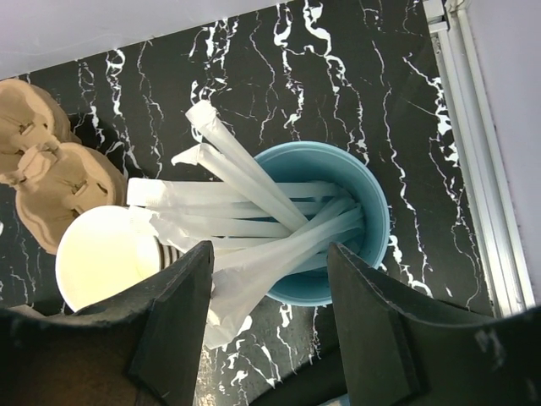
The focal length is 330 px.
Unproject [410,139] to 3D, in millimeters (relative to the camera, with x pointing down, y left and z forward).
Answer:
(-71, -146, 354)

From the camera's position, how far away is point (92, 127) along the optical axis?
421 millimetres

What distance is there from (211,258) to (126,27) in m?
0.373

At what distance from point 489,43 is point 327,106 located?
0.586 ft

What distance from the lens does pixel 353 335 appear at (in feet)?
0.338

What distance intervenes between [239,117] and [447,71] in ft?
0.773

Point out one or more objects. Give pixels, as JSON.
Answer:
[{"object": "light blue cup", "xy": [376, 229]}]

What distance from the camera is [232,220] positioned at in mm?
210

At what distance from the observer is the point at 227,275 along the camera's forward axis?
168 mm

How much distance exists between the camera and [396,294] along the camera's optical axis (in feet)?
0.285

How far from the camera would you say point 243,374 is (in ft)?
1.184

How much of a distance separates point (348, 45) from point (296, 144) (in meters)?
0.224

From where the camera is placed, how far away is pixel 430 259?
0.339 m

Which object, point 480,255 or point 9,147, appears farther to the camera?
point 9,147

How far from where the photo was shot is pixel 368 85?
14.44 inches

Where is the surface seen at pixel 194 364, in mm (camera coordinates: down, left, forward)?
(55, 27, 114)

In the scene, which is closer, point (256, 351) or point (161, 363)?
point (161, 363)

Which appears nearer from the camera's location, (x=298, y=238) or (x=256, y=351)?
(x=298, y=238)
